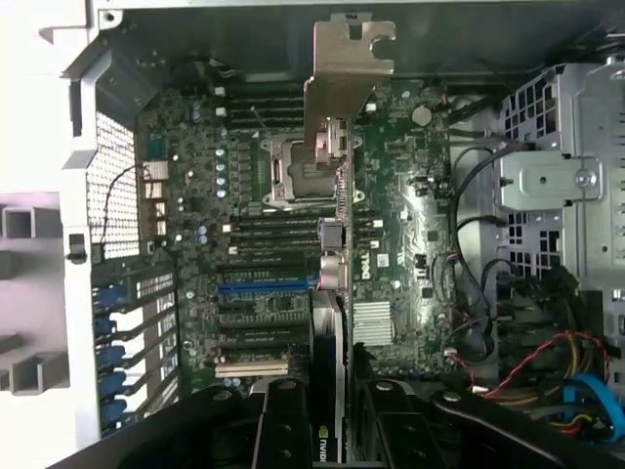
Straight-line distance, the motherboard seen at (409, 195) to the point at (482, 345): 17.0 centimetres.
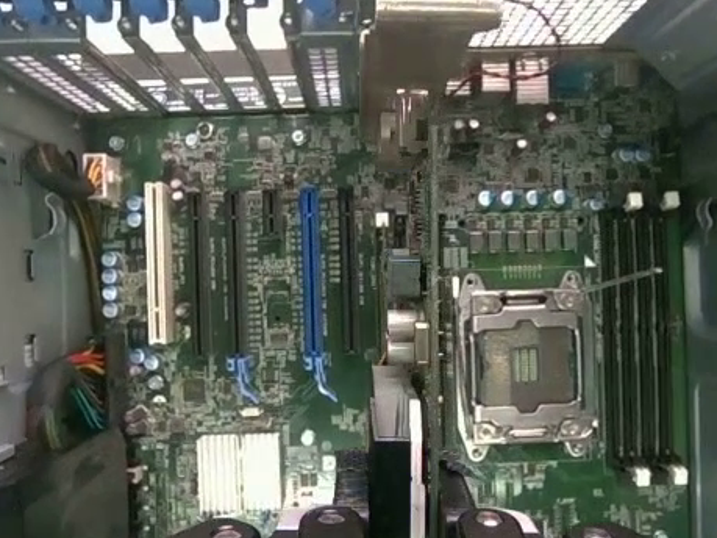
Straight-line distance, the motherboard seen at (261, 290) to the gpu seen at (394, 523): 22.7 centimetres.
